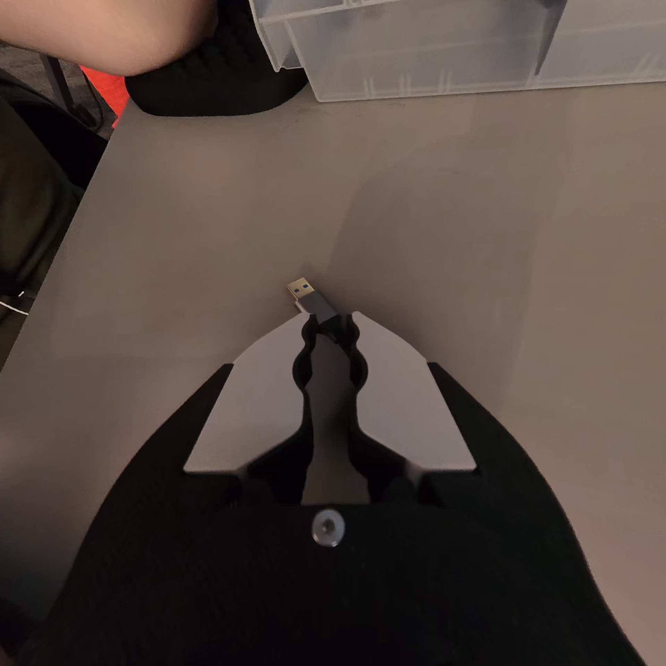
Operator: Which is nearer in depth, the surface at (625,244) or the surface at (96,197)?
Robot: The surface at (625,244).
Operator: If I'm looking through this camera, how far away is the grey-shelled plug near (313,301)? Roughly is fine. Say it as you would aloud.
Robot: Fifteen centimetres.
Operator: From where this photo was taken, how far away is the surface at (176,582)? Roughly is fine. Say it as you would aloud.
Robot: Four centimetres.
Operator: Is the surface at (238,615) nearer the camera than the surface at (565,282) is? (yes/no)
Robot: Yes.
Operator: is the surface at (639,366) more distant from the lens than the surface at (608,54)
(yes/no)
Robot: No.
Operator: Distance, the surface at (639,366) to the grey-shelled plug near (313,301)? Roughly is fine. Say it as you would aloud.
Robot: Fifteen centimetres.
